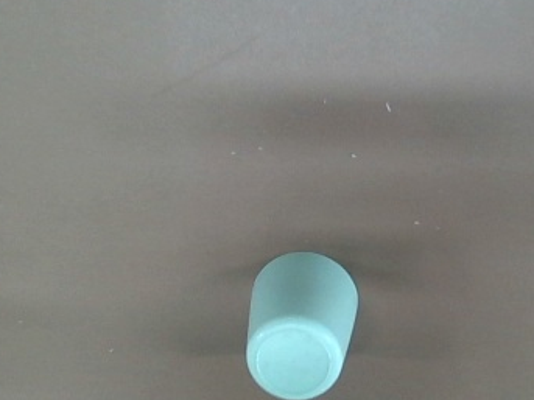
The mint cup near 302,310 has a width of 6.5 centimetres.
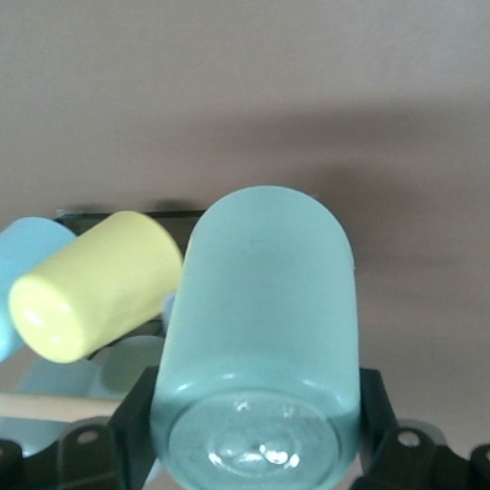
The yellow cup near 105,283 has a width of 6.6 centimetres.
